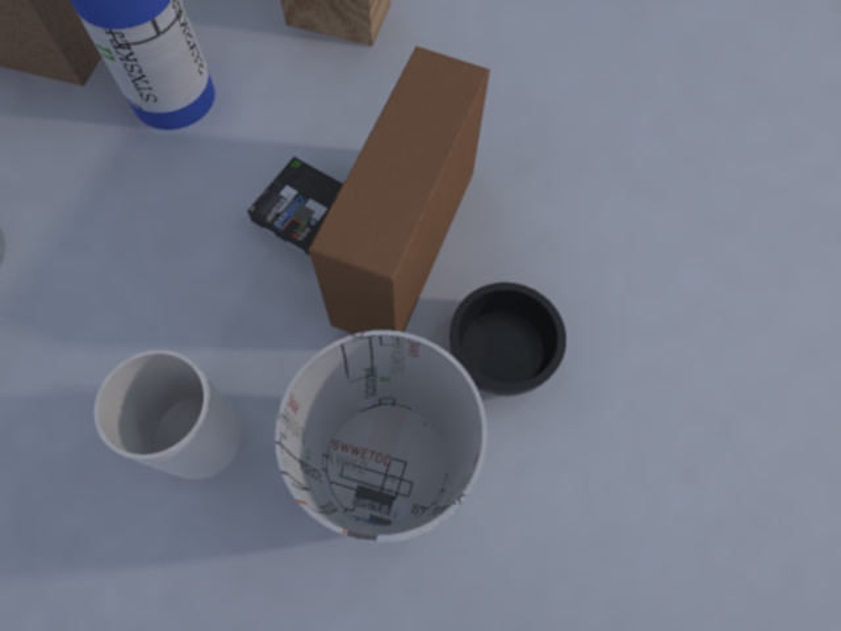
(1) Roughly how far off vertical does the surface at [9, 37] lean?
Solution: 0°
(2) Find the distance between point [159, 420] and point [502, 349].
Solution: 16.6 cm
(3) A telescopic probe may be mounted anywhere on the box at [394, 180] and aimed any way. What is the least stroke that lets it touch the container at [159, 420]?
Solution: 6.0 cm
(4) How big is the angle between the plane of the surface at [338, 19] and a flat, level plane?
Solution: 90°
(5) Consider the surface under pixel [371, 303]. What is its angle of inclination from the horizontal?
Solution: 90°
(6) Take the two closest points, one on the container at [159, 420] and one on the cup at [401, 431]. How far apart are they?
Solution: 3.1 cm
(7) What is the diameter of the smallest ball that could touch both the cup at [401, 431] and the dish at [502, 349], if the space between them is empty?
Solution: 2.0 cm
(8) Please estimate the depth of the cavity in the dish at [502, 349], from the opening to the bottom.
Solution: 1.8 cm
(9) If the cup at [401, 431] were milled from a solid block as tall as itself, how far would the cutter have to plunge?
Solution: 7.1 cm
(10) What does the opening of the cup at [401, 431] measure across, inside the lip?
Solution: 7.2 cm
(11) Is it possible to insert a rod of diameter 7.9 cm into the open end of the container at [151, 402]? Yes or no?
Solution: no
